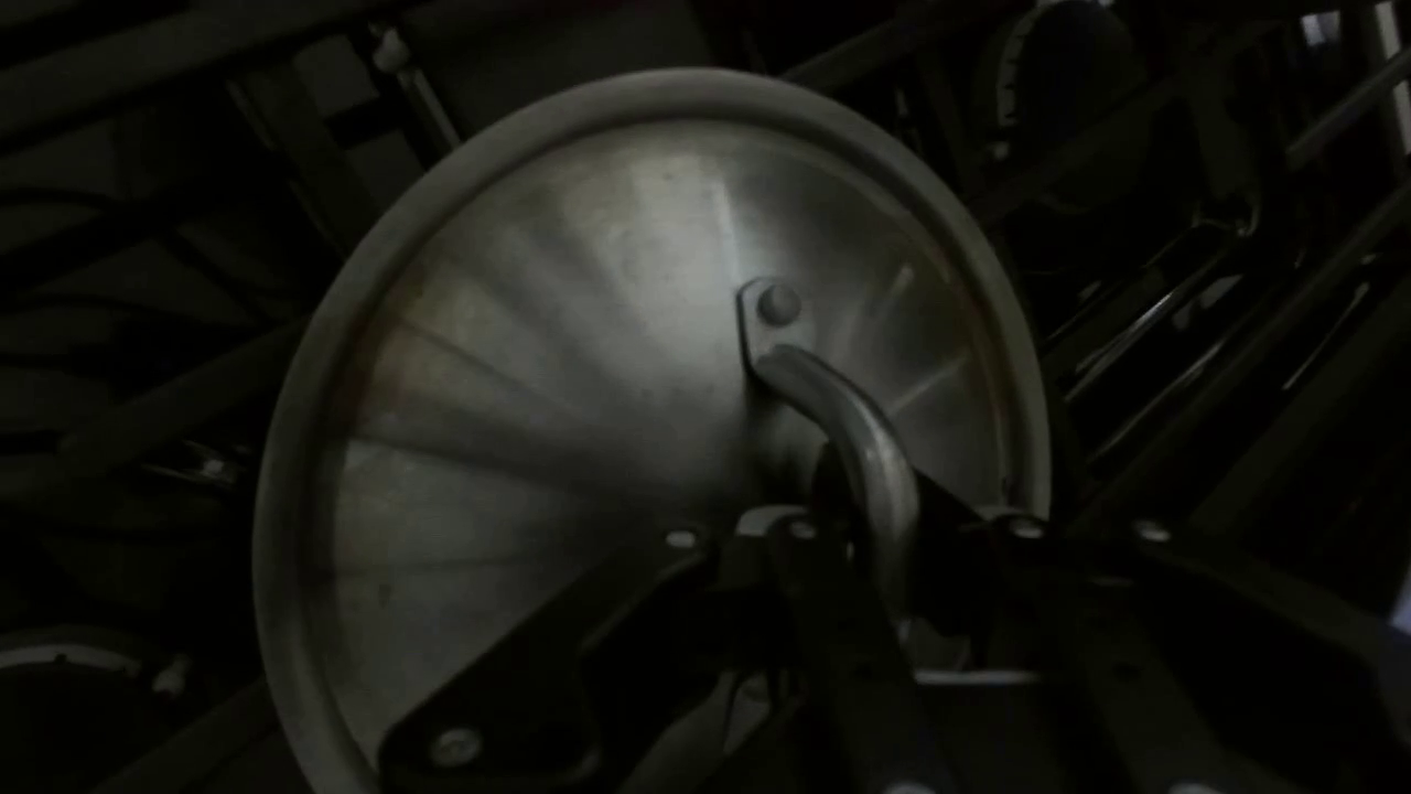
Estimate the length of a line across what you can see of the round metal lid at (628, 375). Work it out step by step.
Physical size ~ 16.9 cm
Endpoints: (257, 530), (979, 229)
Apparent size = sqrt((979 - 257)**2 + (530 - 229)**2) = 782 px
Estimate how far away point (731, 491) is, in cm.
17.1
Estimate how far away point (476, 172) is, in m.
0.14
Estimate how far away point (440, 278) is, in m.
0.14
